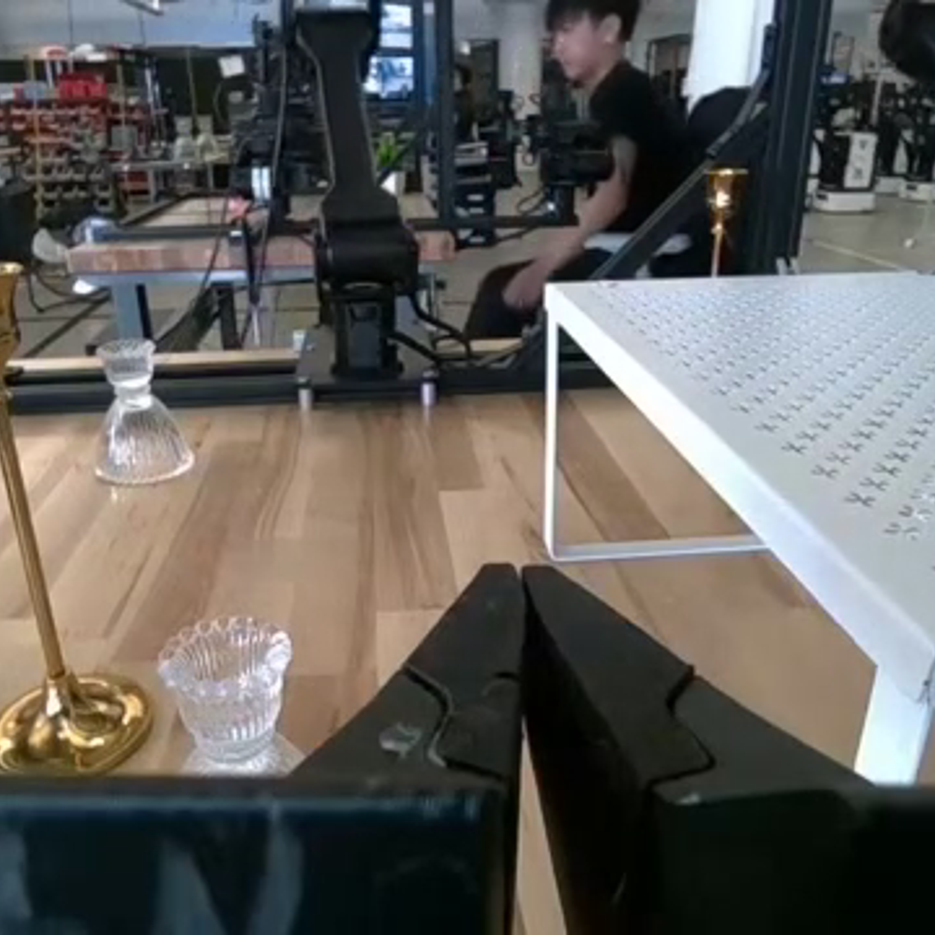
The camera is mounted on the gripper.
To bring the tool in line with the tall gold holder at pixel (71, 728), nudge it left.
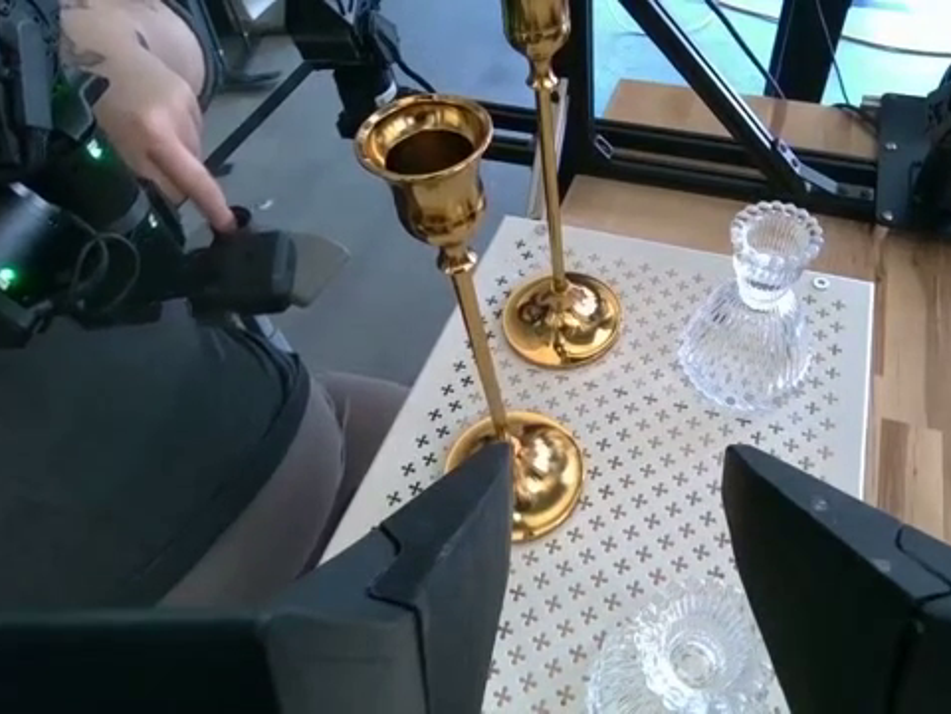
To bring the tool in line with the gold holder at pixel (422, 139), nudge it left.
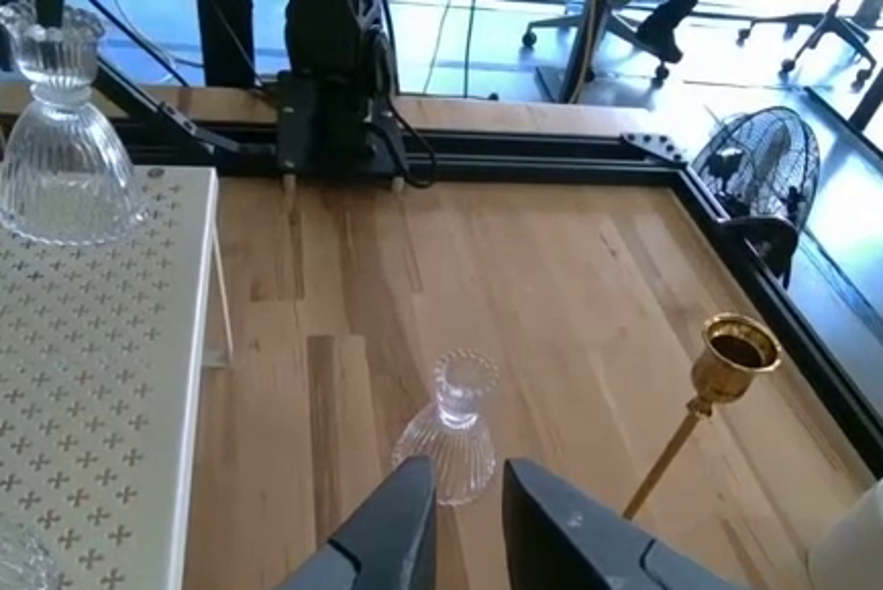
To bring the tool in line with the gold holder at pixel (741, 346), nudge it right.
